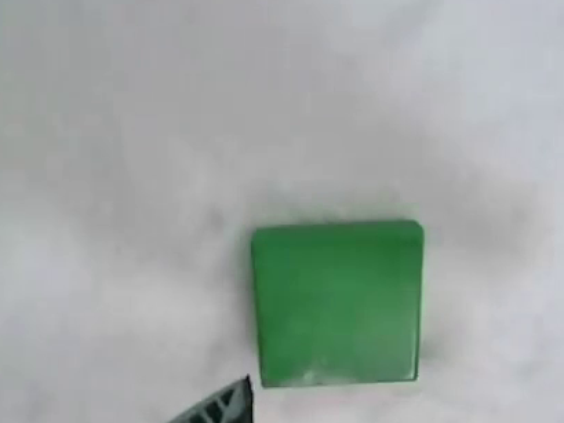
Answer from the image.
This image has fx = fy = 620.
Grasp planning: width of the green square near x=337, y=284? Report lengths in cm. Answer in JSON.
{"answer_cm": 3.4}

